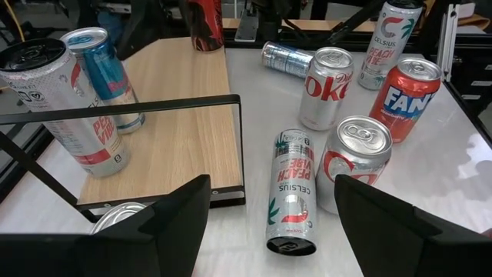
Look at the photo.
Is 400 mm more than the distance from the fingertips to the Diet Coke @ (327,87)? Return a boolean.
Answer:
True
